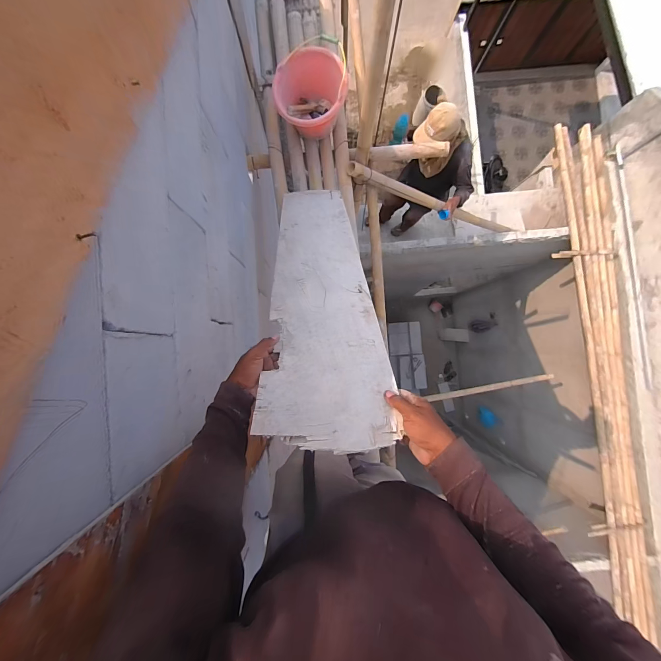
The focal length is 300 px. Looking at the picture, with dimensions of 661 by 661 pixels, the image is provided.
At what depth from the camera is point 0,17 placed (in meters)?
0.281

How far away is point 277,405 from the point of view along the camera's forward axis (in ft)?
1.653

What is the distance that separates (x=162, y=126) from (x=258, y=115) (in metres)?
1.205

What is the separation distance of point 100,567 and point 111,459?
4.60 inches

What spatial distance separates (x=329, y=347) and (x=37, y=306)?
0.428 metres

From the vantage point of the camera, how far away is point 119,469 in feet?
1.359

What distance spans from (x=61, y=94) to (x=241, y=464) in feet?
1.688

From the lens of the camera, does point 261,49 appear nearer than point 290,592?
No

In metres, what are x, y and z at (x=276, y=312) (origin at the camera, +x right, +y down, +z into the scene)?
(-0.126, -0.041, 0.707)

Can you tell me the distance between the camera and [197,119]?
0.789m

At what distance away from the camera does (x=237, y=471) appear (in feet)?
1.455

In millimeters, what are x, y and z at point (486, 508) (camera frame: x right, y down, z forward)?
(194, 222, 375)

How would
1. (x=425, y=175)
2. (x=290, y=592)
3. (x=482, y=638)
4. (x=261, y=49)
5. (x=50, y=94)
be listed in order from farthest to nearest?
(x=425, y=175) > (x=261, y=49) > (x=50, y=94) > (x=290, y=592) > (x=482, y=638)

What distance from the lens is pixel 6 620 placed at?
246 millimetres

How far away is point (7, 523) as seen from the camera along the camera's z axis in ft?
0.858

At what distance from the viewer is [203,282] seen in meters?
0.768

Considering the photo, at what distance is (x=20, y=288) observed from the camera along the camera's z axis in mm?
286

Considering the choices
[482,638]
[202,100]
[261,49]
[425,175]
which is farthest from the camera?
[425,175]

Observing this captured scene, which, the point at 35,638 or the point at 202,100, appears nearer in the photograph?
the point at 35,638

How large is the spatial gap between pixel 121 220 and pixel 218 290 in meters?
0.446

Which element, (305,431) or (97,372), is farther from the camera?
(305,431)

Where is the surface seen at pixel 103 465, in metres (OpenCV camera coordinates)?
(-0.289, 0.172, 0.385)

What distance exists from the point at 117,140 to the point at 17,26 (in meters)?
0.150
